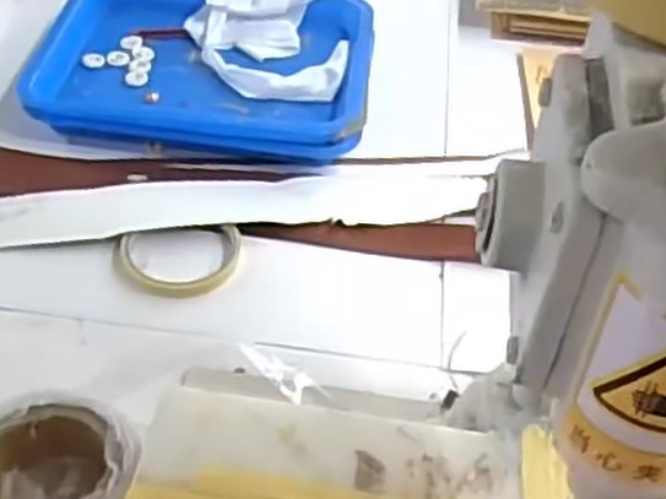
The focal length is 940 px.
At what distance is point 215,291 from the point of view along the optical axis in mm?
668

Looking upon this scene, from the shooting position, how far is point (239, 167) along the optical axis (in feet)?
2.496

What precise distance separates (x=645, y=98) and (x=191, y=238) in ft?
1.436

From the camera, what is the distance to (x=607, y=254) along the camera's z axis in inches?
11.91

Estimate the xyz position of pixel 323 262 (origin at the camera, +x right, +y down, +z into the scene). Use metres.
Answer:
(-0.008, 0.008, 0.689)

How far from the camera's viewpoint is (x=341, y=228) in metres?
0.713

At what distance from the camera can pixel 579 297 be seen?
31.9 centimetres

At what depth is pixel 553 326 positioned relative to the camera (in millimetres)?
330

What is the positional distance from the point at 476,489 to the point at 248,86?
0.421 m

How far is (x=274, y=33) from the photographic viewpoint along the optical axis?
33.20 inches

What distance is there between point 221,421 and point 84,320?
17.0cm

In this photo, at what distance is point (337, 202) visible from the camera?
731 millimetres

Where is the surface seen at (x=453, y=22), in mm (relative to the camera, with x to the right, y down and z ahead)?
(118, -227, 930)

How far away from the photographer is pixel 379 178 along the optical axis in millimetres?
759

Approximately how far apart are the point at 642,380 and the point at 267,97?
53.4cm

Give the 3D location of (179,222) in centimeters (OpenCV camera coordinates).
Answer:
(-11.7, -2.2, 70.8)
